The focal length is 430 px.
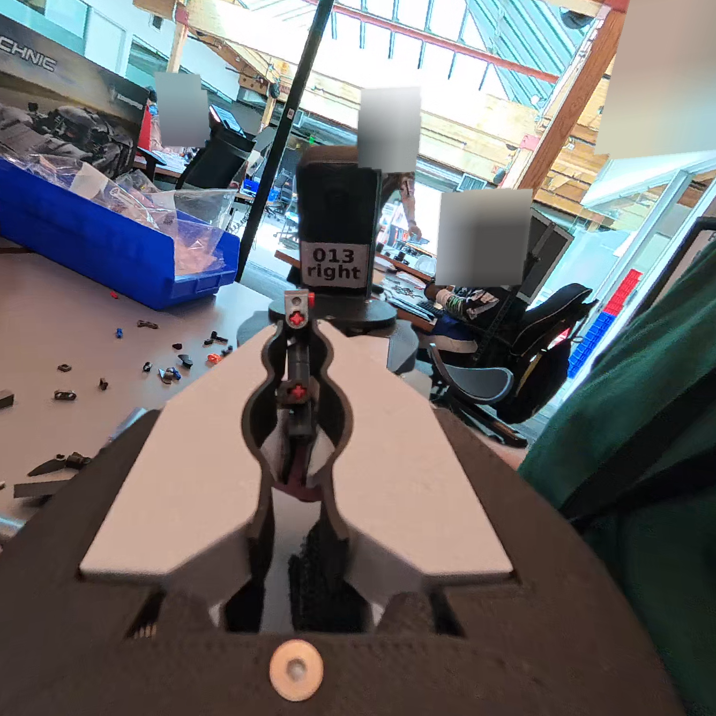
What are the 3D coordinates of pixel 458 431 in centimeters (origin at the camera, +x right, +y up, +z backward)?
(2.0, -1.5, -9.2)

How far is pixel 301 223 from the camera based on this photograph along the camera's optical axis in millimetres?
243

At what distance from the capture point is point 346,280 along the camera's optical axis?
26.7 centimetres

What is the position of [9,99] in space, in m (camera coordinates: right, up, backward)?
(-0.454, 0.336, -0.512)

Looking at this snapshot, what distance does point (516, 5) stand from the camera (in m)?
4.513

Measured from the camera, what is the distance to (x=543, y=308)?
2264mm

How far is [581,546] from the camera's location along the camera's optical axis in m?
0.072

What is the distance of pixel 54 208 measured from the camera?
0.519 m

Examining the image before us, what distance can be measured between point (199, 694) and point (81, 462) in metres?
0.275

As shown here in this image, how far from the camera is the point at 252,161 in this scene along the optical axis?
143.17 inches

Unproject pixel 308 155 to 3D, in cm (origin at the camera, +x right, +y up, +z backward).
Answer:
(-2.7, 10.5, -22.5)

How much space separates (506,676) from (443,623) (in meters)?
0.011

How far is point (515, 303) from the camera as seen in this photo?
6.593ft

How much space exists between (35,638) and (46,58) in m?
0.759

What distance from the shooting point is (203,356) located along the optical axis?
1.622ft

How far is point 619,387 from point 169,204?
26.40 inches
